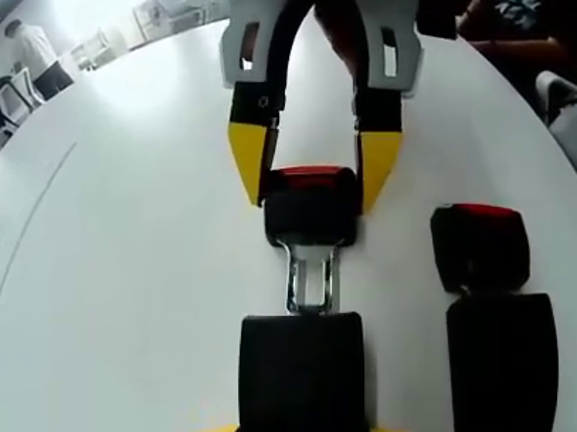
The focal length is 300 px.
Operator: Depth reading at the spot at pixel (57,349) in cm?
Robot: 14.4 cm
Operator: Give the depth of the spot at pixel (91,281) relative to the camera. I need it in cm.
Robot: 17.2 cm
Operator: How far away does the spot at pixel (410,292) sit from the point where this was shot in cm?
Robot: 13.7 cm
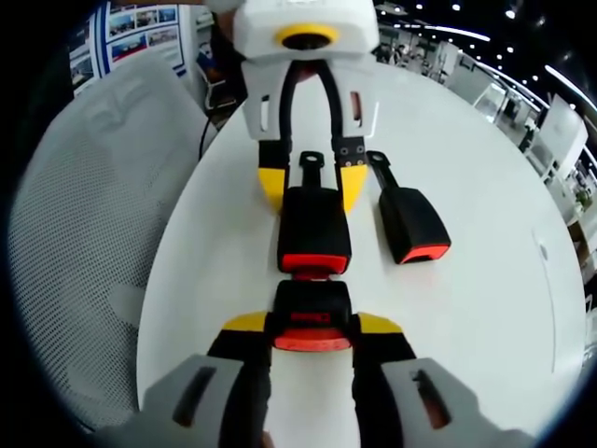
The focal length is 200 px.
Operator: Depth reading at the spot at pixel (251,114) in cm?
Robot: 12.5 cm
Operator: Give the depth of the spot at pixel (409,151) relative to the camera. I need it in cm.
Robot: 25.3 cm
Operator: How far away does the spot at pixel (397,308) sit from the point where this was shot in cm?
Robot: 13.2 cm
